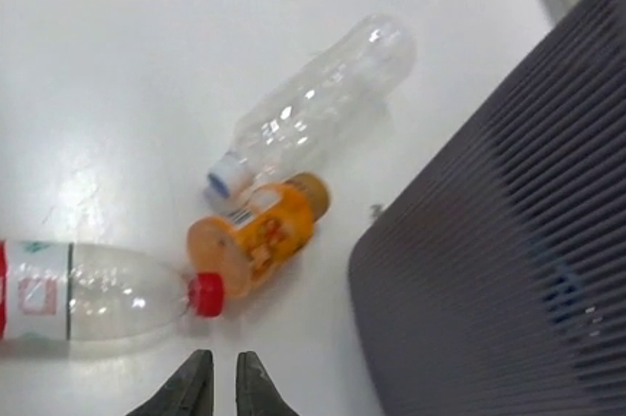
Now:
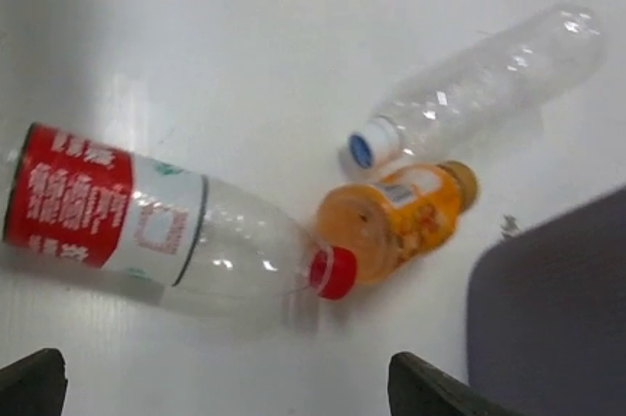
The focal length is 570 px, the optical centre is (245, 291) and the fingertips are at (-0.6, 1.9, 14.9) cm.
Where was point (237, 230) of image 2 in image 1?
[104, 281]
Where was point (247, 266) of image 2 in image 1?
[122, 308]
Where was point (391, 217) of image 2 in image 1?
[235, 239]
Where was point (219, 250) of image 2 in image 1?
[91, 302]
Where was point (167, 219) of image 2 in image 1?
[41, 287]
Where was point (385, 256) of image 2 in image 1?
[242, 272]
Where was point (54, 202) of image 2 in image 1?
out of view
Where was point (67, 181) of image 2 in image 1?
out of view
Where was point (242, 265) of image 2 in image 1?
[116, 308]
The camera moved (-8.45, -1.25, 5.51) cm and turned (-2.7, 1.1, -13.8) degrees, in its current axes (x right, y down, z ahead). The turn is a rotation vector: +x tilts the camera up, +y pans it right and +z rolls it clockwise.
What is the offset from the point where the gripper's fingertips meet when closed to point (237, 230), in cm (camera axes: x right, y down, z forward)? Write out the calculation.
Match in image 1: (104, 281)
Lens distortion: small
Without the rotation = (104, 281) rotated by (2.7, -1.1, 13.8) degrees = (102, 219)
Shift in x = 102 - 237 = -135 px
Pixels from centre = 102 - 245 = -143 px
Depth = (focal length * move right - pixels from centre * move ahead) / shift = (570 * (-8.45) - (-143) * 5.51) / (-135) = (-4816.5 - (-787.93)) / (-135) = -4028.57 / (-135) = 29.8 cm
Right of the camera = (x - centre x) * depth / focal length = (237 - 245) * 29.8 / 570 = -0.4 cm
Down from the camera = (y - centre y) * depth / focal length = (230 - 291) * 29.8 / 570 = -3.2 cm
From the fingertips = (right, down, depth) - fingertips = (-0.4, -3.2, 29.8) - (-0.6, 1.9, 14.9) = (0.2, -5.1, 14.9) cm
Is that point where the fingertips would close? no
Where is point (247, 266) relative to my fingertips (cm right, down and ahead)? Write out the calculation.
Match in image 1: (122, 308)
Lens distortion: small
Without the rotation = (122, 308) rotated by (2.7, -1.1, 13.8) degrees = (113, 250)
Shift in x = 113 - 247 = -134 px
Pixels from centre = 113 - 245 = -132 px
Depth = (focal length * move right - pixels from centre * move ahead) / shift = (570 * (-8.45) - (-132) * 5.51) / (-134) = (-4816.5 - (-727.32)) / (-134) = -4089.18 / (-134) = 30.5 cm
Right of the camera = (x - centre x) * depth / focal length = (247 - 245) * 30.5 / 570 = 0.1 cm
Down from the camera = (y - centre y) * depth / focal length = (266 - 291) * 30.5 / 570 = -1.3 cm
From the fingertips = (right, down, depth) - fingertips = (0.1, -1.3, 30.5) - (-0.6, 1.9, 14.9) = (0.7, -3.2, 15.6) cm
Is that point where the fingertips would close? no
